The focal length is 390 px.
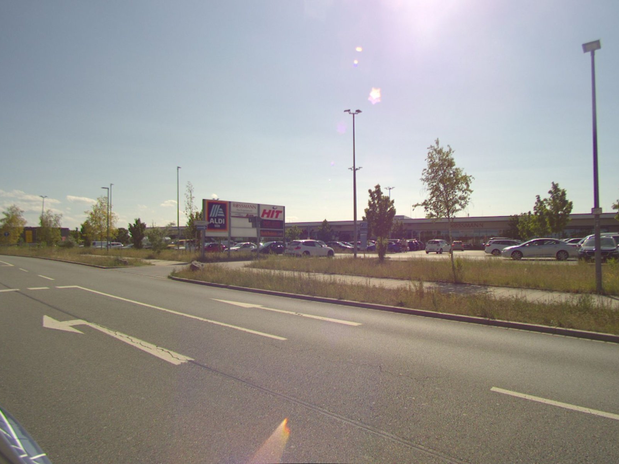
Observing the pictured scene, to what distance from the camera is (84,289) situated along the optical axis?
502 inches

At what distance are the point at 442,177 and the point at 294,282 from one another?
25.4 ft

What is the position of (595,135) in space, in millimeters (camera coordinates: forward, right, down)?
(11295, 8432, -2774)

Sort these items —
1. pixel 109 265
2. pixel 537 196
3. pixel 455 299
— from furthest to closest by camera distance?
pixel 537 196 → pixel 109 265 → pixel 455 299

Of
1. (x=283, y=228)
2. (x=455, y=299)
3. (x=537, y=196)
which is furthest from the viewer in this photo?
(x=537, y=196)

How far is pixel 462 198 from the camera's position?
15.3 m

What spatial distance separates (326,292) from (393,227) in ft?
48.7

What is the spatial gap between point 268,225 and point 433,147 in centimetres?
1968

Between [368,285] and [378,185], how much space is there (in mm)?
13180

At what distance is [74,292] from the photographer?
11.5 metres

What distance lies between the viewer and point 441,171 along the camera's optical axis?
16115mm

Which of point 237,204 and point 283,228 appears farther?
point 283,228

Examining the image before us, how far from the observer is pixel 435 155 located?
1586 centimetres

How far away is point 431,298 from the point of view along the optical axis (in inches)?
367

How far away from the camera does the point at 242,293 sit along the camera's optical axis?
40.0 feet

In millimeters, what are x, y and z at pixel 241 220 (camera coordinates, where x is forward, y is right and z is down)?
(31576, -5505, -927)

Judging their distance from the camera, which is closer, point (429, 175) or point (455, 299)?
point (455, 299)

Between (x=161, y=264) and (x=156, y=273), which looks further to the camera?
(x=161, y=264)

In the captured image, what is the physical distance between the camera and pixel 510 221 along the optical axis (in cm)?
7178

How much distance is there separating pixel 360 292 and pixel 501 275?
544 centimetres

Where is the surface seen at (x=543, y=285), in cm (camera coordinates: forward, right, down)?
(1198, 730, 162)

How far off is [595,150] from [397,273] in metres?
7.75

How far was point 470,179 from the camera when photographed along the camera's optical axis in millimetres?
15592
